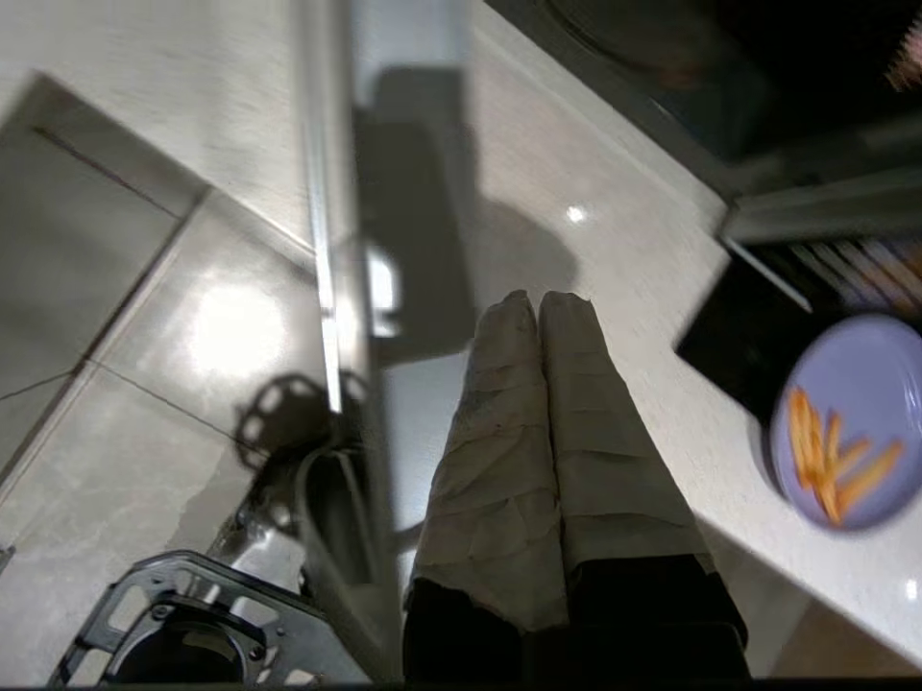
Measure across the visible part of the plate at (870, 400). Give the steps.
Physical size ≈ 19.6 cm
Opposite edges: (811, 520), (908, 326)
Size in the image = √((908 − 811)² + (520 − 326)²) = 217 px
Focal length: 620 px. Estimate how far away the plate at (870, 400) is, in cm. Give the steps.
Depth = focal length × physical size / size in the image = 620 × 19.6 / 217 = 56.0 cm
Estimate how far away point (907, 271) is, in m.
0.395
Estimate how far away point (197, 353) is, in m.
1.159
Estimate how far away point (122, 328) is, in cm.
111.3
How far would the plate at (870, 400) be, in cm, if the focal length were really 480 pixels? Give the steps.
Depth = focal length × physical size / size in the image = 480 × 19.6 / 217 = 43.4 cm
